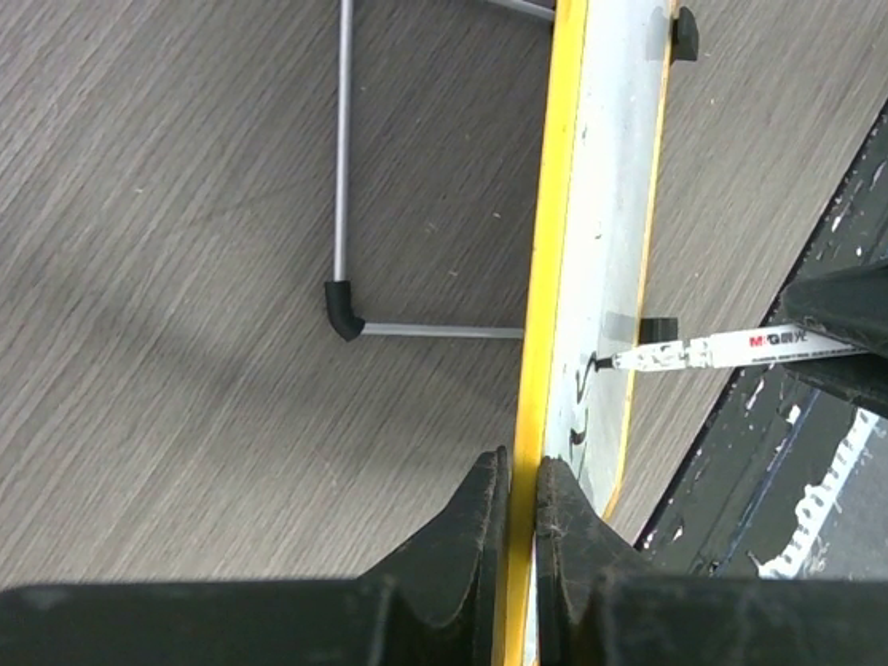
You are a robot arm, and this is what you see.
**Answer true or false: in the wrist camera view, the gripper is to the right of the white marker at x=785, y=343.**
false

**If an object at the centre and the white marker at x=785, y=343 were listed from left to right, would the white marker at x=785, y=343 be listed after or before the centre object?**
after

